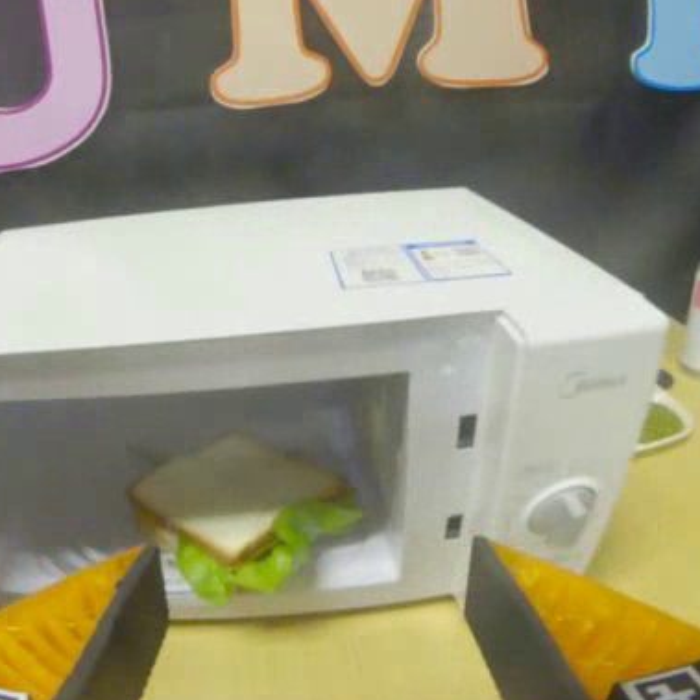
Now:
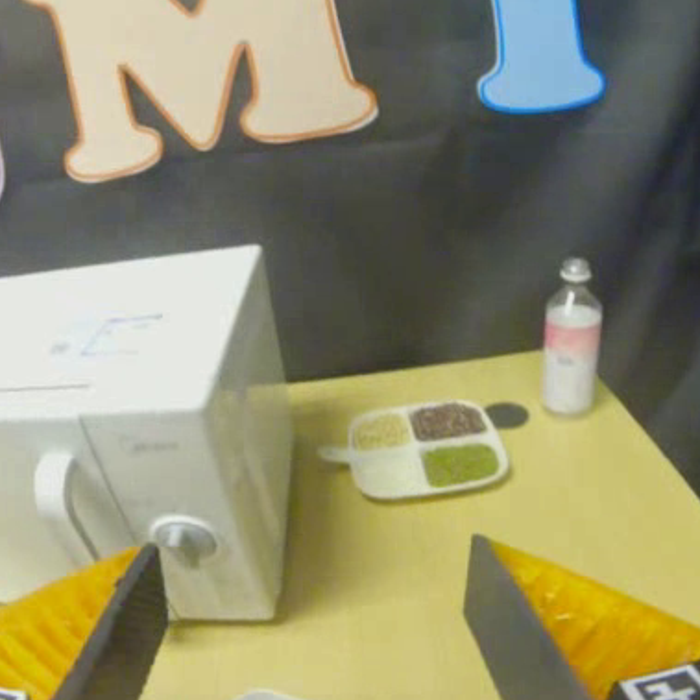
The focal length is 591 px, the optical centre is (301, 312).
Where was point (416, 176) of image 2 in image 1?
[572, 138]
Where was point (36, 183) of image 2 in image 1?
[143, 112]
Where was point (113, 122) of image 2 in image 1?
[277, 42]
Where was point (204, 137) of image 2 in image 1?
[377, 71]
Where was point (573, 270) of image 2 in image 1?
out of view
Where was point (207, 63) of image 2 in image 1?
out of view
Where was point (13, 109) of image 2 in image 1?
[133, 23]
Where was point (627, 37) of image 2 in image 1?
out of view
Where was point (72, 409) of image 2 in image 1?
[517, 338]
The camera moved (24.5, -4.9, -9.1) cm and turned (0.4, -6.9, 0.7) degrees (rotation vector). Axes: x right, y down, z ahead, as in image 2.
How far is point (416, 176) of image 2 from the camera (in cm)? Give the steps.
Match in image 1: (572, 138)
Lens distortion: too large to triangulate
Estimated depth ≈ 64.8 cm
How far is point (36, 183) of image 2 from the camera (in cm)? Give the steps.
Match in image 1: (143, 112)
Lens distortion: too large to triangulate
Estimated depth ≈ 65.2 cm
